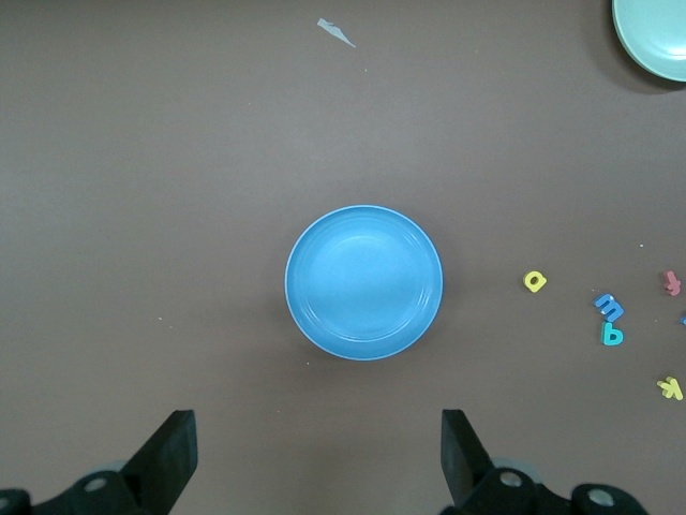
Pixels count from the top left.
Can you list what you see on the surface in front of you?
There are two plates, several small colourful letter-shaped pieces and a small pale scrap on the surface.
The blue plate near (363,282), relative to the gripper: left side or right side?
Right.
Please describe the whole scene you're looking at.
I'm looking down at a plain grey-brown surface with a bright blue plate near the middle and part of a pale turquoise plate in the top right corner. Small colourful letter-shaped pieces are scattered on the right, and a small pale scrap lies near the top. My two black gripper fingers reach in from the bottom edge.
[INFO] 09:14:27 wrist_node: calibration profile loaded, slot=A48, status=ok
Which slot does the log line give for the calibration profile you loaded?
Slot A48
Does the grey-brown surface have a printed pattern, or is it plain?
It is plain, with just a few tiny pale specks on it.
